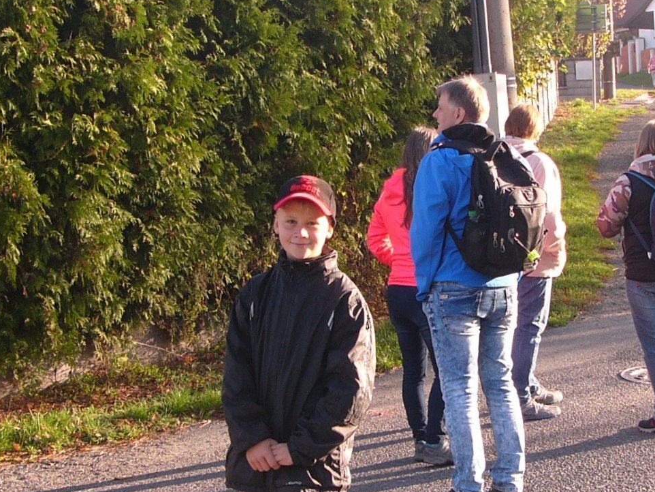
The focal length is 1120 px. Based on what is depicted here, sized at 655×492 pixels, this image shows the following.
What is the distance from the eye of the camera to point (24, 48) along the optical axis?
6934 millimetres

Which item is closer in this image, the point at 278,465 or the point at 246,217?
the point at 278,465

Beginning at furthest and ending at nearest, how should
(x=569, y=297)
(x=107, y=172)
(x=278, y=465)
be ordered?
(x=569, y=297) > (x=107, y=172) > (x=278, y=465)

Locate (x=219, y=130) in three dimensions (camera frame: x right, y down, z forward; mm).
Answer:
(-779, -846, 8307)

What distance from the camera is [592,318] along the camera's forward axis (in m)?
9.14

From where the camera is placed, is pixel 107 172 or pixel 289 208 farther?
pixel 107 172

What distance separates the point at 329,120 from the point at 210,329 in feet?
6.25

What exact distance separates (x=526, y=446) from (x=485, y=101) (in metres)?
1.99

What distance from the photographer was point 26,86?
23.2 ft

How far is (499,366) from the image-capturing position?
5.03 m

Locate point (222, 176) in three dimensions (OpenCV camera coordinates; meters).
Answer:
(-0.75, -0.51, 8.28)

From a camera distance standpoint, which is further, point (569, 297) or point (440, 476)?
point (569, 297)

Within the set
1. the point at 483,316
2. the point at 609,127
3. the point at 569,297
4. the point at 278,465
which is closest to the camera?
the point at 278,465

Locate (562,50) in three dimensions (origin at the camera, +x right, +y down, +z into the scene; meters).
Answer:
(3.12, -2.60, 14.65)

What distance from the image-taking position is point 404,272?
234 inches

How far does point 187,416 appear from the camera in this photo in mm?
7271

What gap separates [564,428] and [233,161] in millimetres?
3434

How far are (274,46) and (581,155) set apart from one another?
36.2ft

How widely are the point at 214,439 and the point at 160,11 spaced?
115 inches

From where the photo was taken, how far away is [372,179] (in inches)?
386

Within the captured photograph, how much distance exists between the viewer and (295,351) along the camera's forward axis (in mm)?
3546

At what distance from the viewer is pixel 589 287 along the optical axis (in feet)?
33.2

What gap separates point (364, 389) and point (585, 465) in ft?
7.81
